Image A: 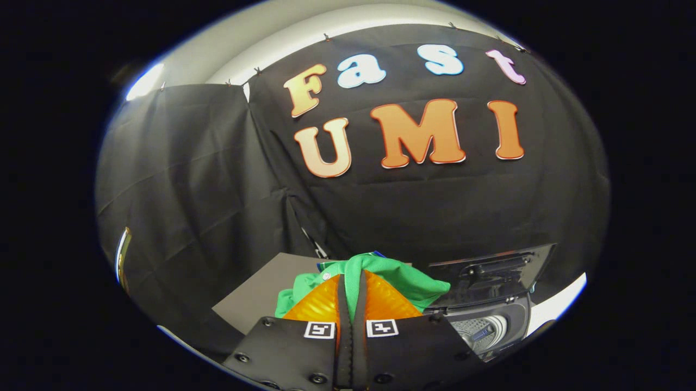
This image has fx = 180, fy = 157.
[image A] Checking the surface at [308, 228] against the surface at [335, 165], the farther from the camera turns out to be the surface at [308, 228].
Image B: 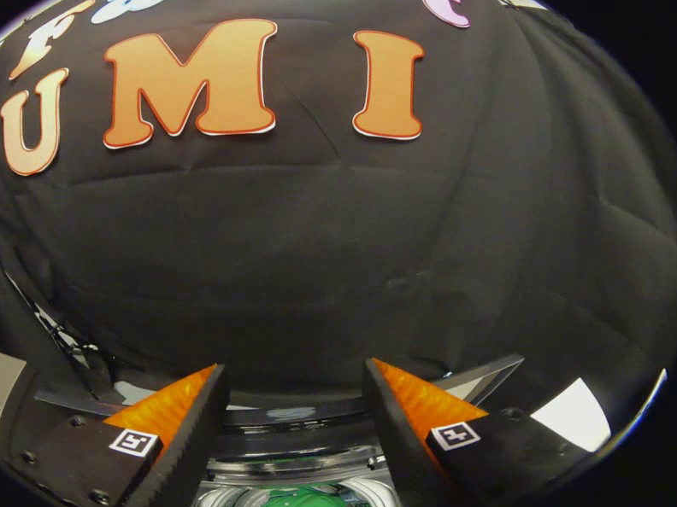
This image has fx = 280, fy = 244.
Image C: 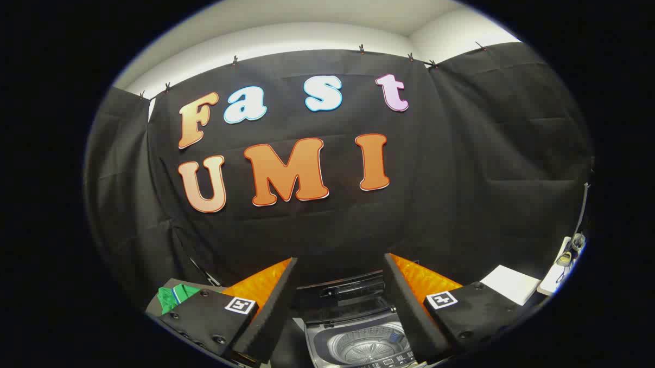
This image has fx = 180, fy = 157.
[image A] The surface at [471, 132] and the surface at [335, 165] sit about 72cm from each other.
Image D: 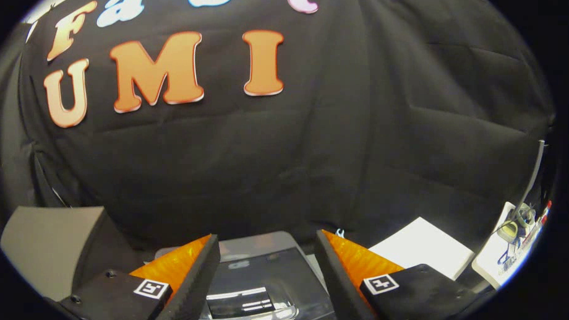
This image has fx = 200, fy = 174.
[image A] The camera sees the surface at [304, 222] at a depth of 119cm.
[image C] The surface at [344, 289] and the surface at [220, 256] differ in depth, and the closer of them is the surface at [344, 289].
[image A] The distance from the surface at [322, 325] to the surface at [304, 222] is 117cm.
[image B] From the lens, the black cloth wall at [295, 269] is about 69cm away.
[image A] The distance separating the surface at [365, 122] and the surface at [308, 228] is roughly 86cm.
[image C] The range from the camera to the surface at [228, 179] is 83cm.
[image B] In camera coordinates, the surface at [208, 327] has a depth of 75cm.
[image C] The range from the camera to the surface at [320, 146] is 86cm.
